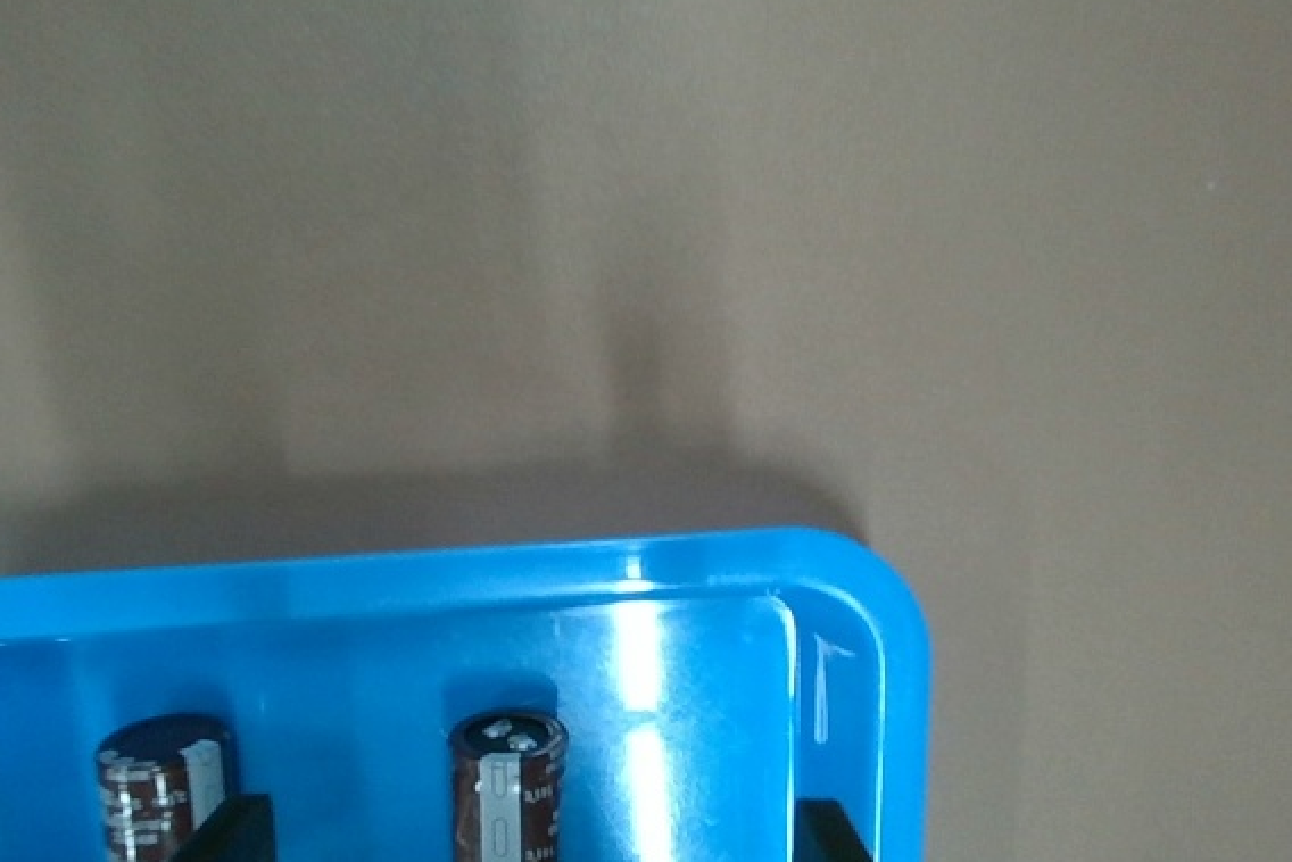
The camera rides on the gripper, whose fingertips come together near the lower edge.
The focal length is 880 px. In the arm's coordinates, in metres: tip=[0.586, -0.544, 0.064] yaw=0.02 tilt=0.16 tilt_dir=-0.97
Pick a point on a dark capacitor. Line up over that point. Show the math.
Dark capacitor: at (510, 844)
Where the gripper would land: (527, 698)
Gap right in the picture ≈ -0.006 m
Gap up in the picture ≈ -0.027 m
Picture right, in the arm's axes = (cos(yaw), sin(yaw)) = (cos(0.02), sin(0.02)) = (1.000, 0.020)
Picture up, in the arm's axes = (-sin(yaw), cos(yaw)) = (-0.020, 1.000)
Move = gap right · picture right + gap up · picture up = -0.006 · (1.000, 0.020) + (-0.027) · (-0.020, 1.000) = (-0.005, -0.027) m
New position = tip + move = (0.586, -0.544) + (-0.005, -0.027) = (0.581, -0.571) m
Length of the move = √((-0.005)² + (-0.027)²) = 0.027 m
Lined up before moving (within 0.02 m)? 0.027 ≥ 0.02, so no
